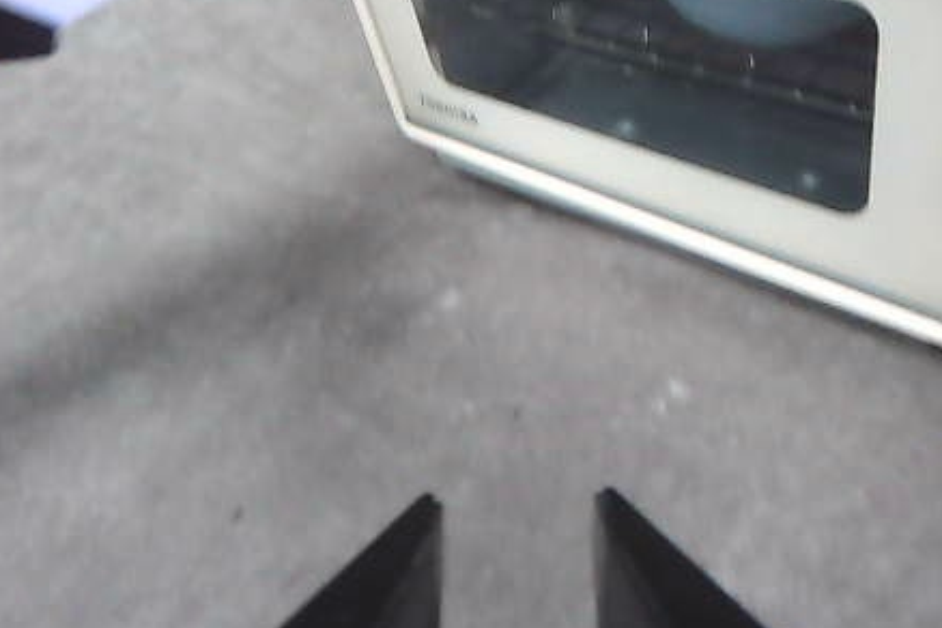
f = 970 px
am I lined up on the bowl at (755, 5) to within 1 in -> no
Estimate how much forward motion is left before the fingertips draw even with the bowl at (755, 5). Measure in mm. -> 230
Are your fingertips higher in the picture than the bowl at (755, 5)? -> no
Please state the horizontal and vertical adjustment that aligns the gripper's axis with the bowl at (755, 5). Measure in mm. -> 80 right, 44 up
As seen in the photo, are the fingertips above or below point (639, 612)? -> above
